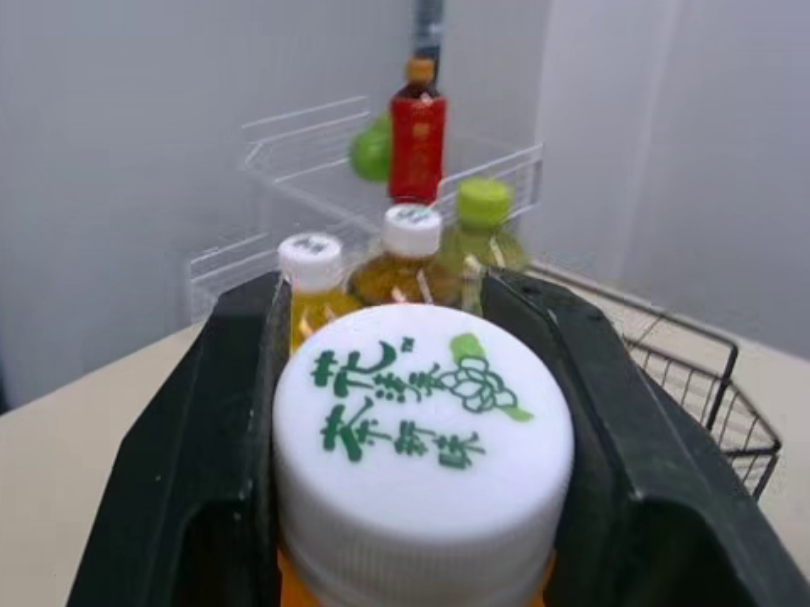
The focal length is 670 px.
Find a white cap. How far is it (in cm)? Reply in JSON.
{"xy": [425, 437], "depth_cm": 6.6}
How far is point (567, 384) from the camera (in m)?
0.070
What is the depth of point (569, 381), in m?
0.070
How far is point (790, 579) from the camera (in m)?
0.051
